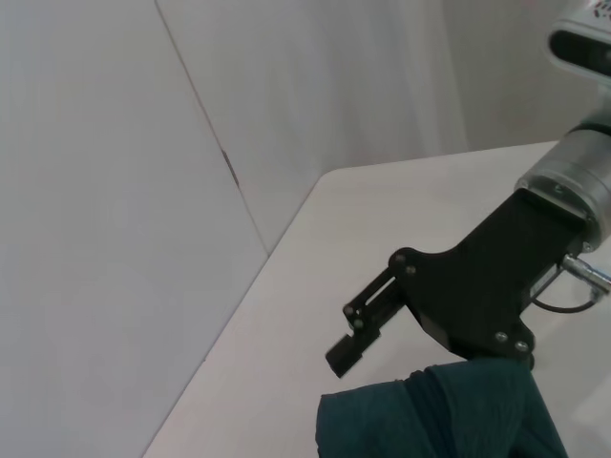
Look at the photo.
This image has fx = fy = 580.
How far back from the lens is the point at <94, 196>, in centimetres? 46.7 cm
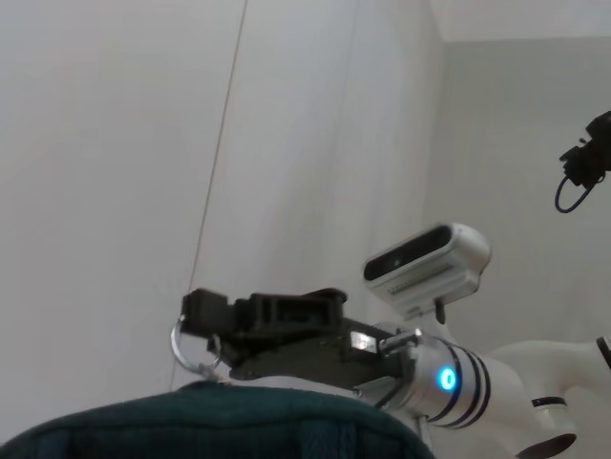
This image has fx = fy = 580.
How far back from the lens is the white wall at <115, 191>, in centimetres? 57.5 cm
